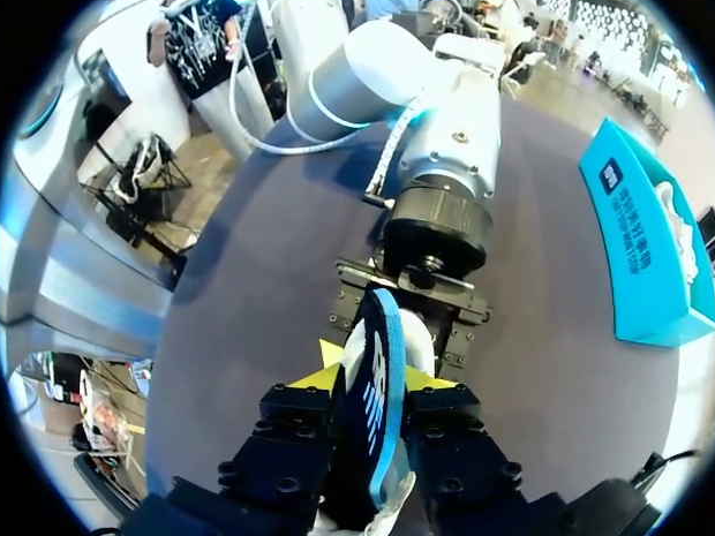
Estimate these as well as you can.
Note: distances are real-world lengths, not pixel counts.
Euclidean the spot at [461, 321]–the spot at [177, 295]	36.8 centimetres
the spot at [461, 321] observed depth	17.8 centimetres
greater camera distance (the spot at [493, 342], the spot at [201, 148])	The spot at [201, 148]
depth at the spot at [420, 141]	19.1 centimetres
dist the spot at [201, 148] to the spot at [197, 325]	256.5 centimetres
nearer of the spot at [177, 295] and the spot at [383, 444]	The spot at [383, 444]
